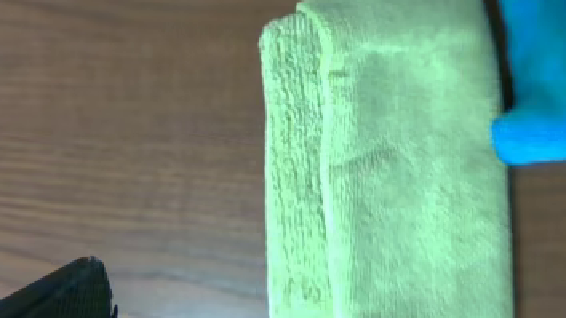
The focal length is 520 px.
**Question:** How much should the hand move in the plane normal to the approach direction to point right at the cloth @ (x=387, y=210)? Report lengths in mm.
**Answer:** right by 15 mm, down by 74 mm

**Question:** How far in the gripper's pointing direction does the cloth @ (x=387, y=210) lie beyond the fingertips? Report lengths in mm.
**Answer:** 132 mm

